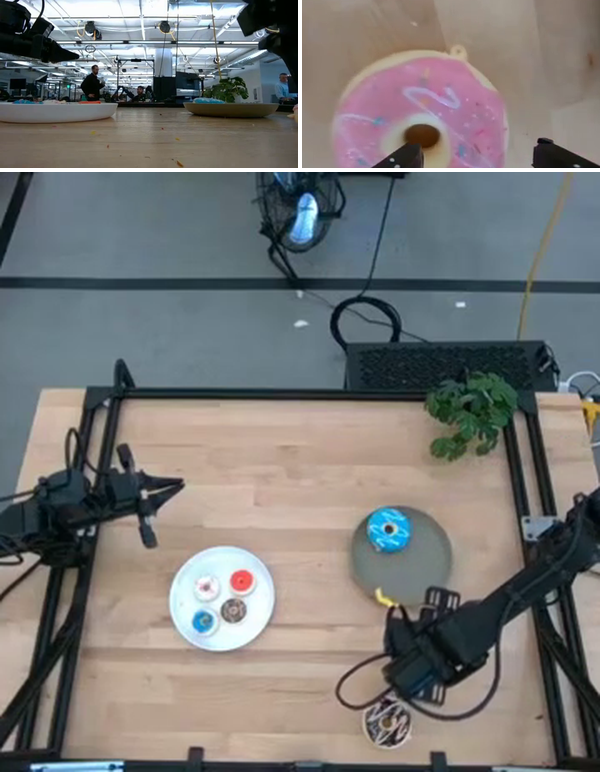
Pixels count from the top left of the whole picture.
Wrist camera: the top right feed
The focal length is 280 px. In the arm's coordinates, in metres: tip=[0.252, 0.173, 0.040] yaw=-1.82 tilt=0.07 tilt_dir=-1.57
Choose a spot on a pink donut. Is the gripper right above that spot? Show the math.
Pink donut: pixel (420, 131)
Spot straight below the gripper: (472, 130)
Offset right in the image: about -0.024 m
Offset up in the image: about -0.003 m
Image right, in the arm's axes = (cos(yaw), sin(yaw)) = (cos(-1.82), sin(-1.82)) = (-0.247, -0.969)
Image up, in the arm's axes = (-sin(yaw), cos(yaw)) = (0.969, -0.247)
Move = offset right * image right + offset up * image up = -0.024 * (-0.247, -0.969) + (-0.003) * (0.969, -0.247) = (0.003, 0.024) m
Goal = tip + move = (0.252, 0.173) + (0.003, 0.024) = (0.255, 0.197) m
Distance to move = sqrt(0.003^2 + 0.024^2) = 0.024 m
Lined up (within 0.02 m)? 0.024 >= 0.02, so no
